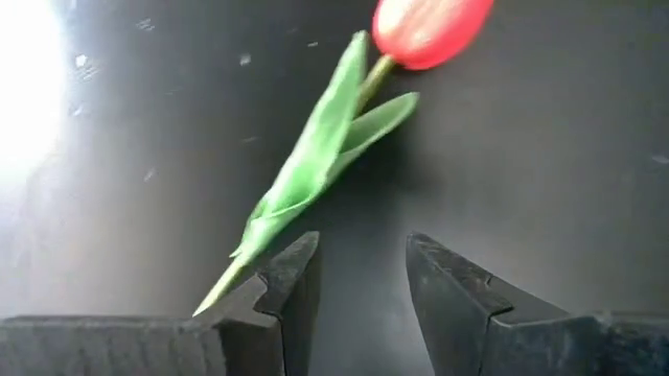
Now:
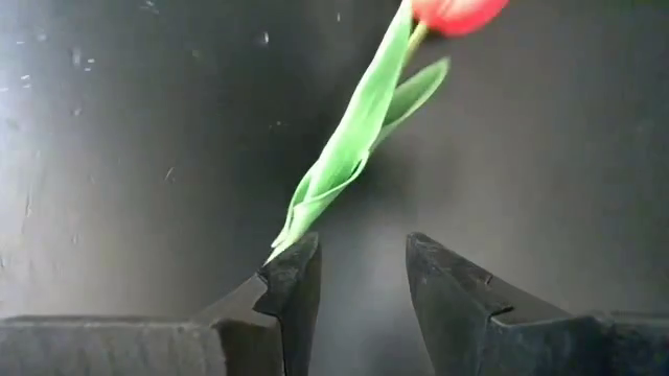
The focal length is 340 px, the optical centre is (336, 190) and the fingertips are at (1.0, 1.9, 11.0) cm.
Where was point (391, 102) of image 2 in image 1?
[347, 133]
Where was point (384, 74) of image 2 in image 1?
[336, 110]
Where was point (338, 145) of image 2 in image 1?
[294, 170]
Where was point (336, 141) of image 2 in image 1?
[292, 166]
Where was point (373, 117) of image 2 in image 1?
[328, 146]
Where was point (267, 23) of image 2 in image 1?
[246, 46]
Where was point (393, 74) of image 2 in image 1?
[345, 110]
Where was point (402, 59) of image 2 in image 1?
[359, 94]
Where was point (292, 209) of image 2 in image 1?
[250, 223]
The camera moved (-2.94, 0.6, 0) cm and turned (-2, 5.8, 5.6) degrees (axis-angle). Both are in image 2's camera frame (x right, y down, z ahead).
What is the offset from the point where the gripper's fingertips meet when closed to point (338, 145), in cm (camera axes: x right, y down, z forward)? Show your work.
In image 1: (294, 170)
Lens distortion: small
Without the rotation = (294, 170) rotated by (2, -5.8, -5.6) degrees = (256, 164)
Disparity in x = 256 - 338 = -82 px
Pixels from centre = 256 - 336 = -80 px
Depth = (focal length * move right - pixels from centre * move ahead) / disparity = (340 * (-2.94) - (-80) * 0) / (-82) = (-999.6 - 0) / (-82) = -999.6 / (-82) = 12.2 cm
Right of the camera = (x - centre x) * depth / focal length = (338 - 336) * 12.2 / 340 = 0.1 cm
Down from the camera = (y - centre y) * depth / focal length = (145 - 190) * 12.2 / 340 = -1.6 cm
Offset = (right, down, depth) - fingertips = (0.1, -1.6, 12.2) - (1.0, 1.9, 11.0) = (-0.9, -3.5, 1.2) cm
Between the fingers? no
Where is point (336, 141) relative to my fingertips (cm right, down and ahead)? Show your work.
In image 1: (292, 166)
Lens distortion: small
Without the rotation = (292, 166) rotated by (2, -5.8, -5.6) degrees = (254, 160)
Disparity in x = 254 - 336 = -82 px
Pixels from centre = 254 - 336 = -82 px
Depth = (focal length * move right - pixels from centre * move ahead) / disparity = (340 * (-2.94) - (-82) * 0) / (-82) = (-999.6 - 0) / (-82) = -999.6 / (-82) = 12.2 cm
Right of the camera = (x - centre x) * depth / focal length = (336 - 336) * 12.2 / 340 = 0.0 cm
Down from the camera = (y - centre y) * depth / focal length = (141 - 190) * 12.2 / 340 = -1.8 cm
Offset = (right, down, depth) - fingertips = (0.0, -1.8, 12.2) - (1.0, 1.9, 11.0) = (-1.0, -3.7, 1.2) cm
Between the fingers? no
